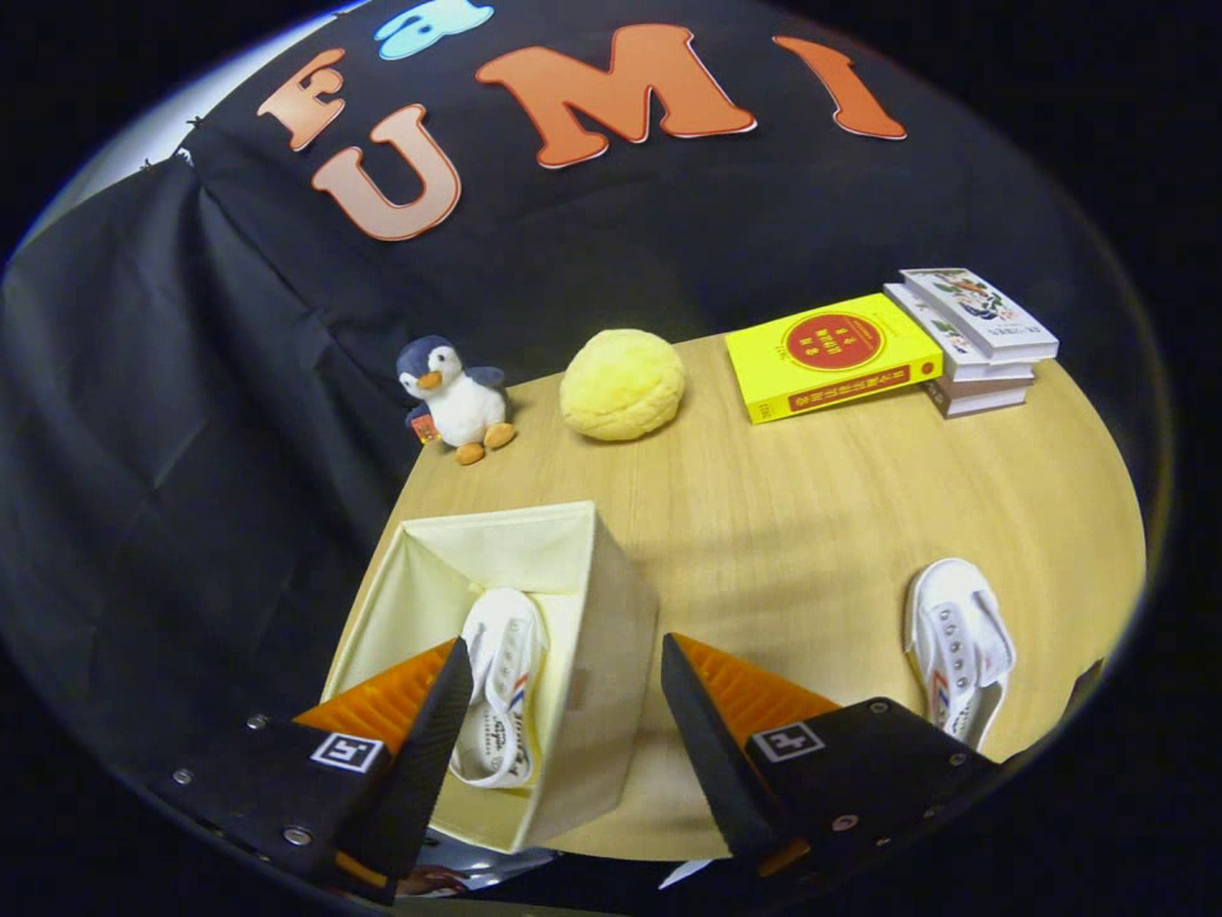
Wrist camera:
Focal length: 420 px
the wooden table at (814, 508) vs the plush penguin at (457, 398) nearer: wooden table
the round yellow cushion at (621, 381) width (real) (cm): 15
the cream fabric storage box at (609, 613) depth from viewpoint (cm): 24
the yellow book at (830, 354) depth estimate (cm): 38
